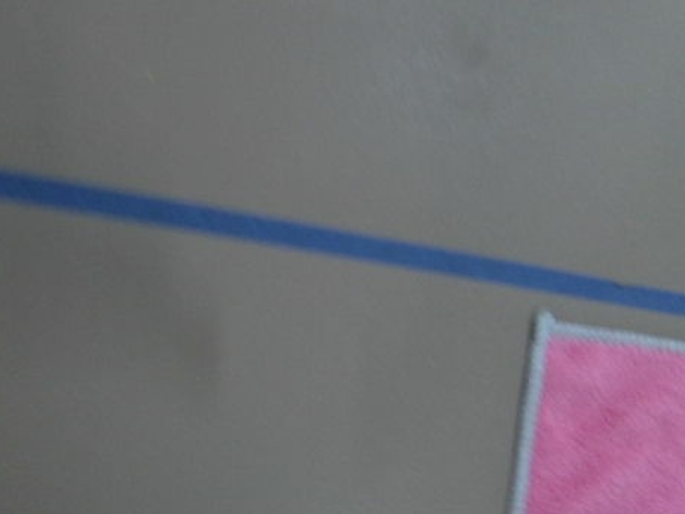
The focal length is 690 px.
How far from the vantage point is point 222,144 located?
24.8 centimetres

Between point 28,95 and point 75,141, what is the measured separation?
0.020 m

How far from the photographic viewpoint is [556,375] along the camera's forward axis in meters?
0.285

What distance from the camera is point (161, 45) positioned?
0.243 metres

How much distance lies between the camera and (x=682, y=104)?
326mm

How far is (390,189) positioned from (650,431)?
154mm

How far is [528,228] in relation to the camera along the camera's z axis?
29.0 centimetres

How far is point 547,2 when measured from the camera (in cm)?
30.5

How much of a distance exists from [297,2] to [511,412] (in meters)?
0.180

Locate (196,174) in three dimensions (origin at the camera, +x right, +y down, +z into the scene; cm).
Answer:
(-5.1, -2.9, 24.3)

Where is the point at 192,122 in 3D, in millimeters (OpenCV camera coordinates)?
(-53, -48, 245)

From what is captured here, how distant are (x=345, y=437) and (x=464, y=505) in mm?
57

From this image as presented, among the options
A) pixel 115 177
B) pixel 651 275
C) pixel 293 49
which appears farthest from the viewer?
pixel 651 275

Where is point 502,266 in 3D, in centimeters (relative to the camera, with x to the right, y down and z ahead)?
(6.5, 0.4, 28.4)

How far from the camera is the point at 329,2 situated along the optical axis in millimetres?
268

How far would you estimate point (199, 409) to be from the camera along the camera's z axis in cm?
23.5

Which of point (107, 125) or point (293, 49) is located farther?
point (293, 49)

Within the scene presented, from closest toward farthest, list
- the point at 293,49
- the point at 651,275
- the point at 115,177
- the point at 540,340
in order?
the point at 115,177 → the point at 293,49 → the point at 540,340 → the point at 651,275

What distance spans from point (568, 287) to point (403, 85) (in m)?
0.109

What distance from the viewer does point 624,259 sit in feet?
1.003

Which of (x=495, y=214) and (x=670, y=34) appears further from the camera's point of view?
(x=670, y=34)

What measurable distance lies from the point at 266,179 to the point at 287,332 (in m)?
0.056

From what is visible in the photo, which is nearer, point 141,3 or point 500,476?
point 141,3
